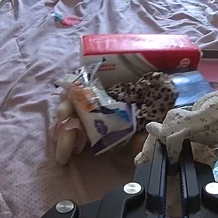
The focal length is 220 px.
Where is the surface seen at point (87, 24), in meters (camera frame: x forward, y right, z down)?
(0.497, -0.059, -0.199)

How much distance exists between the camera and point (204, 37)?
449mm

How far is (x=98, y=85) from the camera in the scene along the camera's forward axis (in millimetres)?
252

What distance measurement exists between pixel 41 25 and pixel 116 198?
18.78 inches

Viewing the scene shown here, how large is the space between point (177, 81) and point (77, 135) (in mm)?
152

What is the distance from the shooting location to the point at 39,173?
0.24 metres

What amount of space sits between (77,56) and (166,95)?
0.22 meters

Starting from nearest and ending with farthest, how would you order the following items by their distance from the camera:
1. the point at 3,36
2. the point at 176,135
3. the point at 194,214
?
1. the point at 194,214
2. the point at 176,135
3. the point at 3,36

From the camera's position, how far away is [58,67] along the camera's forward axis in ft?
1.23

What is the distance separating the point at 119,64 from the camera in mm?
290

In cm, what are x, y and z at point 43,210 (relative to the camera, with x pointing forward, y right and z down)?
(21.0, -7.7, 10.6)

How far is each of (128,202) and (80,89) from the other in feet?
0.60

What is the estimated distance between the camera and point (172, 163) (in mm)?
105

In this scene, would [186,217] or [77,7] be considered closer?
[186,217]

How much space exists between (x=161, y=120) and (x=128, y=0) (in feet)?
1.50

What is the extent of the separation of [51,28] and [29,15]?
3.74 inches

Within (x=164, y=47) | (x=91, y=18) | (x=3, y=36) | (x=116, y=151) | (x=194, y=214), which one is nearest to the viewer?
(x=194, y=214)

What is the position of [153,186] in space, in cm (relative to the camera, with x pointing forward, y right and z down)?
(8.2, 1.6, 3.1)

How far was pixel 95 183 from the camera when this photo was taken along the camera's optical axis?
23.8cm

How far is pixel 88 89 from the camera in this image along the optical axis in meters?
0.24

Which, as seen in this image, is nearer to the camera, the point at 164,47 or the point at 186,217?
the point at 186,217

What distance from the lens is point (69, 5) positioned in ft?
1.78

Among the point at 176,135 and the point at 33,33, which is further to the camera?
the point at 33,33
